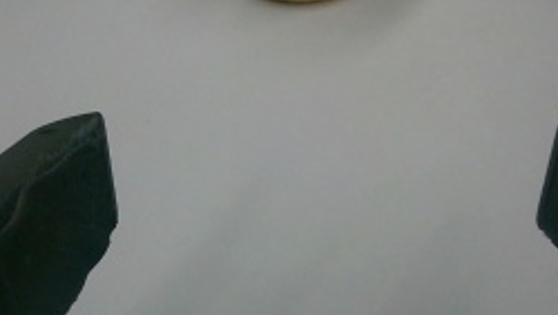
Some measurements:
Prompt: What's the z-distance of the surface at (x=326, y=289) from the camera in cm? Leave out the unit.
Response: 17.8

Prompt: Based on this photo, what's the distance between the surface at (x=326, y=289) and the surface at (x=516, y=262) in cm? Leave out the unit.
Response: 7.0

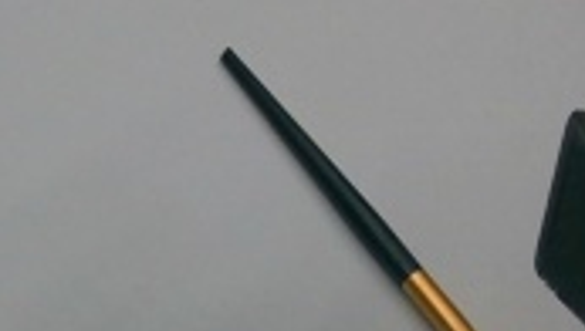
Prompt: What's the z-distance of the surface at (x=502, y=298) from the camera in cm? Leave out the unit.
Response: 20.4

Prompt: Based on this photo, what's the distance between the surface at (x=180, y=322) and the surface at (x=170, y=275) in cm? Leave out the unit.
Response: 1.5

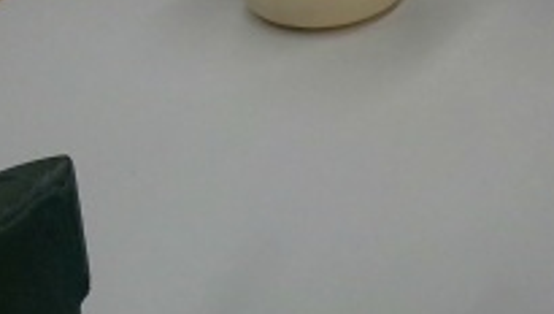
Prompt: What's the z-distance of the surface at (x=277, y=231) from the camera in cm? Leave out the unit.
Response: 22.6

Prompt: Based on this photo, what's the distance between the surface at (x=71, y=85) and the surface at (x=339, y=161) in cm? Leave out the unit.
Response: 16.8

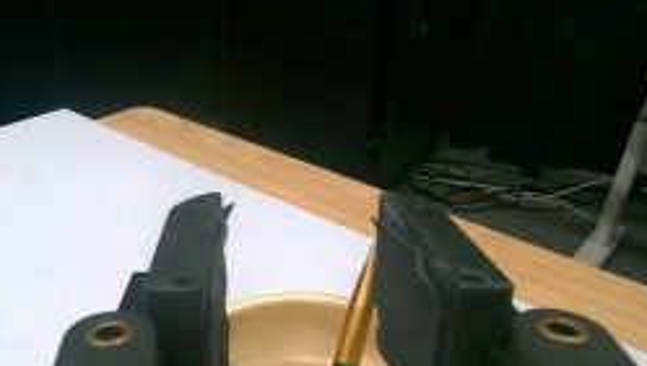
Prompt: What's the z-distance of the surface at (x=411, y=105) from the camera in cm? Leave out the unit.
Response: 171.0

Prompt: Based on this photo, what's the distance between the surface at (x=297, y=24) and the surface at (x=500, y=203) in cm? Leave out the unit.
Response: 89.0

